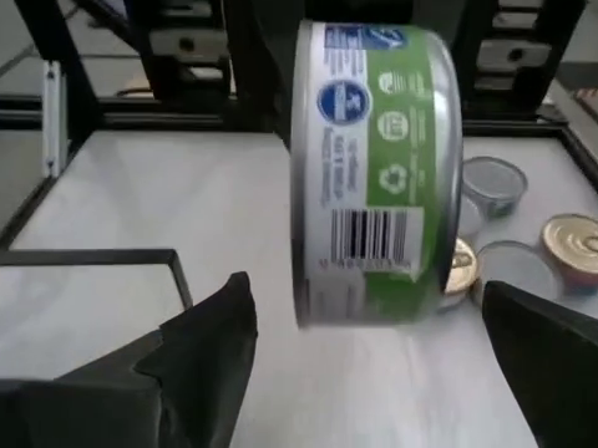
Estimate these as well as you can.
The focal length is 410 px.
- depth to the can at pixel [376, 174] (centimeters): 8
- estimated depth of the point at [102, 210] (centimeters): 52
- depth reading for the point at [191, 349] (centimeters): 7
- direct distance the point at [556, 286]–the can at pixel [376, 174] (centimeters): 38
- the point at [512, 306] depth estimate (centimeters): 9
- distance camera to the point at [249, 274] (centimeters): 44
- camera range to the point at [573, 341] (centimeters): 7
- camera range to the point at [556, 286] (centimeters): 37
